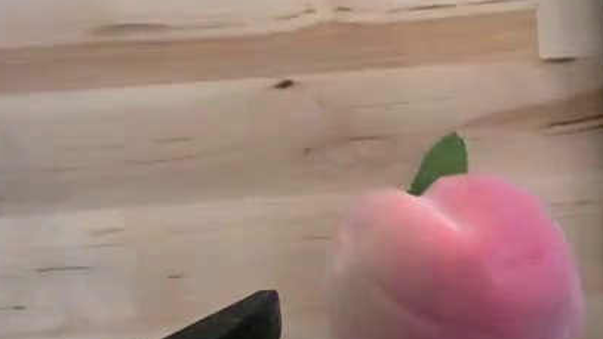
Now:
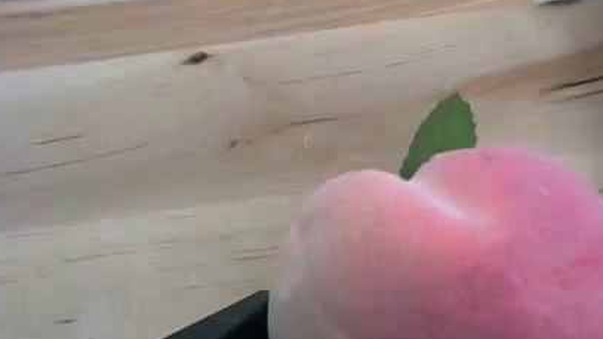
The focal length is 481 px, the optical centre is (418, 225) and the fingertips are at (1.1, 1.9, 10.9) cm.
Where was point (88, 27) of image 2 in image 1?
[200, 55]
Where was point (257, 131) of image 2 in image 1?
[325, 142]
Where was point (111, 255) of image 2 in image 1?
[209, 230]
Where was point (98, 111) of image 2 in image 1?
[206, 120]
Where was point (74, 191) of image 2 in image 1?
[185, 180]
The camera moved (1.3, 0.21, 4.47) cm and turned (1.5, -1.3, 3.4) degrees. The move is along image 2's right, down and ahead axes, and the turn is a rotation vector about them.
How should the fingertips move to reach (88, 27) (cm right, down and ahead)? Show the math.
Same point in image 1: (200, 55)
Lens distortion: small
Without the rotation = (200, 55) rotated by (-1.5, 1.3, -3.4) degrees = (206, 83)
Disparity in x = 206 − 88 = 118 px
Pixels from centre = 206 − 418 = -212 px
Depth = (focal length × move right − pixels from centre × move ahead) ÷ disparity = (481 × 1.3 − (-212) × 4.47) ÷ 118 = (625.3 − (-947.64)) ÷ 118 = 1572.94 ÷ 118 = 13.3 cm
Right of the camera ≈ -9.3 cm
Down from the camera ≈ -5.6 cm
From the fingertips = (right, down, depth) − fingertips = (-9.3, -5.6, 13.3) − (1.1, 1.9, 10.9) = (-10.4, -7.5, 2.4) cm
Between the fingers? no
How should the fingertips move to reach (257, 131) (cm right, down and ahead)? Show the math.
Same point in image 1: (325, 142)
Lens distortion: small
Without the rotation = (325, 142) rotated by (-1.5, 1.3, -3.4) degrees = (332, 161)
Disparity in x = 332 − 257 = 75 px
Pixels from centre = 332 − 418 = -86 px
Depth = (focal length × move right − pixels from centre × move ahead) ÷ disparity = (481 × 1.3 − (-86) × 4.47) ÷ 75 = (625.3 − (-384.42)) ÷ 75 = 1009.72 ÷ 75 = 13.5 cm
Right of the camera = (x − centre x) × depth ÷ focal length = (257 − 418) × 13.5 ÷ 481 = -4.5 cm
Down from the camera = (y − centre y) × depth ÷ focal length = (131 − 225) × 13.5 ÷ 481 = -2.6 cm
From the fingertips = (right, down, depth) − fingertips = (-4.5, -2.6, 13.5) − (1.1, 1.9, 10.9) = (-5.6, -4.5, 2.6) cm
Between the fingers? no
